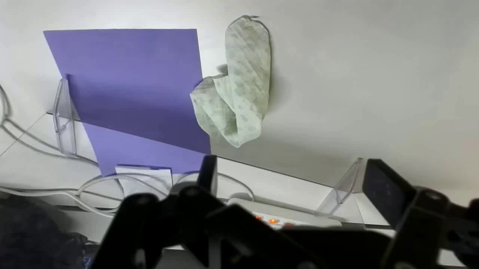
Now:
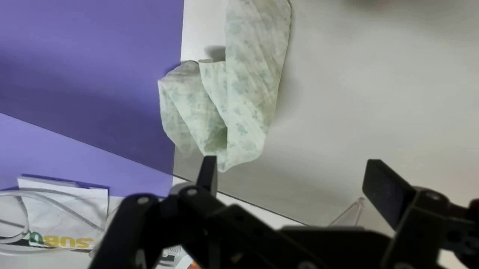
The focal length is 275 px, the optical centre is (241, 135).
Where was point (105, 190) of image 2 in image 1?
[169, 170]
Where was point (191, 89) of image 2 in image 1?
[210, 96]
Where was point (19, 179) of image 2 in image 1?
[116, 167]
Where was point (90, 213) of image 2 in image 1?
[162, 186]
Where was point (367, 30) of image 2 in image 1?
[327, 35]
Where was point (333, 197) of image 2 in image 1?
[336, 159]
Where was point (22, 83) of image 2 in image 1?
[111, 107]
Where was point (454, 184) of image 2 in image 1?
[440, 139]
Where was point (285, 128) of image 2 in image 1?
[284, 112]
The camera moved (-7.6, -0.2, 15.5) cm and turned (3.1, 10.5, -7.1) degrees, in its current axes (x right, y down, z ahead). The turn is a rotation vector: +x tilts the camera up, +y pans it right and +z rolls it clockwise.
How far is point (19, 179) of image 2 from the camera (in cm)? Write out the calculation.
Same point in image 1: (116, 167)
Lens distortion: small
With the camera's turn undone = (116, 167) rotated by (-3.1, -10.5, 7.1) degrees = (43, 166)
Shift in x = 43 - 19 = 24 px
Pixels from centre = 43 - 241 = -198 px
Depth = (focal length × move right - pixels from centre × move ahead) / shift = (275 × (-7.6) - (-198) × 15.5) / 24 = (-2090 - (-3069)) / 24 = 979 / 24 = 40.8 cm
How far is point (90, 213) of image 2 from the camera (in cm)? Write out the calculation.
Same point in image 1: (162, 186)
Lens distortion: small
With the camera's turn undone = (162, 186) rotated by (-3.1, -10.5, 7.1) degrees = (95, 192)
Shift in y = 192 - 213 = -21 px
Pixels from centre = 192 - 135 = 57 px
Depth = (focal length × move down - pixels from centre × move ahead) / shift = (275 × (-0.2) - 57 × 15.5) / (-21) = (-55 - 883.5) / (-21) = -938.5 / (-21) = 44.7 cm
